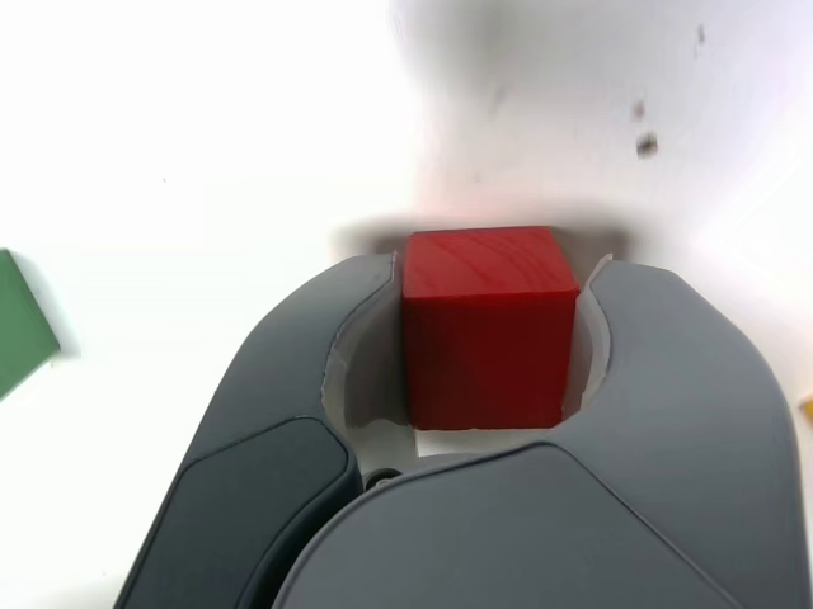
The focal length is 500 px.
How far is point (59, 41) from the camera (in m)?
0.128
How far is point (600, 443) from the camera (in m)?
0.063
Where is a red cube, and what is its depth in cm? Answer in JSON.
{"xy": [489, 294], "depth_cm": 11.0}
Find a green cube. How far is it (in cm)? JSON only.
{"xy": [29, 343], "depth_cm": 16.6}
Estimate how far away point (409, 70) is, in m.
0.126
